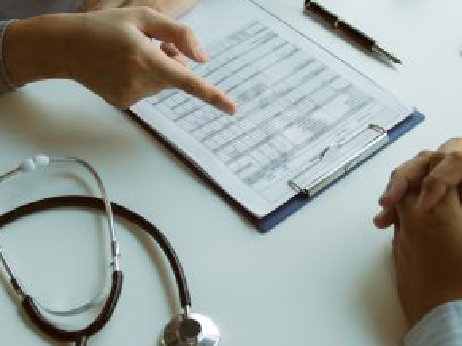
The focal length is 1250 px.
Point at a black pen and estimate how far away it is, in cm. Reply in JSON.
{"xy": [346, 30], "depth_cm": 128.2}
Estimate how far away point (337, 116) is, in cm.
119.2
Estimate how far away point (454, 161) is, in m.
1.097
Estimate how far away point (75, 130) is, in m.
1.179
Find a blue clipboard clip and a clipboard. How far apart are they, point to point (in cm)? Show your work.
Blue clipboard clip: pixel (340, 167), depth ~ 113.8 cm
Clipboard: pixel (273, 113), depth ~ 119.3 cm
Gap across the image ~ 7.7 cm
Depth gap = 119.3 - 113.8 = 5.5 cm
Distance = sqrt(gap across the image**2 + depth gap**2) = sqrt(7.7**2 + 5.5**2) = 9.5 cm
